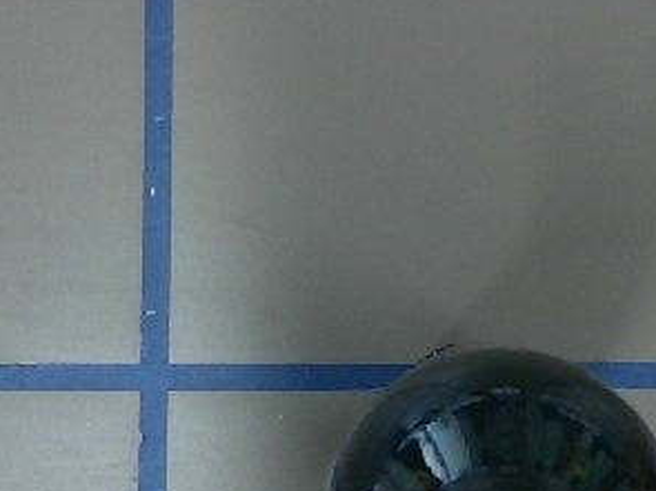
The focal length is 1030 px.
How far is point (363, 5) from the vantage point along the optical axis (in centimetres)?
37.0

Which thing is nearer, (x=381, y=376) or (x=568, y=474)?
(x=568, y=474)

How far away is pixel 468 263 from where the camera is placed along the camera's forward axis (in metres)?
0.375

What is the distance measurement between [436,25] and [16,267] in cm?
17.5

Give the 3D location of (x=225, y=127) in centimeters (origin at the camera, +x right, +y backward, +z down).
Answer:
(-3.7, -37.6, -4.3)

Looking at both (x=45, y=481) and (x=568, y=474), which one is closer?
(x=568, y=474)

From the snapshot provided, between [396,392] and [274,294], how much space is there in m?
0.172

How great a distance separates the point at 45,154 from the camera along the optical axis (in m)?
0.380

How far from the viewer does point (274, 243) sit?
378mm

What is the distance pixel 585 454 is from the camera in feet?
0.623

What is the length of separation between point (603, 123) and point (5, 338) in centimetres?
23.0

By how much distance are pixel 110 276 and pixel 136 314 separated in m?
0.017

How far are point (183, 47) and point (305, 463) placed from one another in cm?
15.7

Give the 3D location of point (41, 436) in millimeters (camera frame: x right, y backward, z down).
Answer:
(-102, -388, 68)

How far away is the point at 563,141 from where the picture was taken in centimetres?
37.0

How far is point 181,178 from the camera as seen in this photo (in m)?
0.378

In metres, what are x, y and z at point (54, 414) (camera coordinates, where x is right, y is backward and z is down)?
(-0.098, -0.387, 0.060)

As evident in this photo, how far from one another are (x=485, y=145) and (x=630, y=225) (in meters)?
0.061

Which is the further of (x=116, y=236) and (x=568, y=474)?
(x=116, y=236)

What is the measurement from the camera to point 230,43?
374 mm

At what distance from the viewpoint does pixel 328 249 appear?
0.378 metres
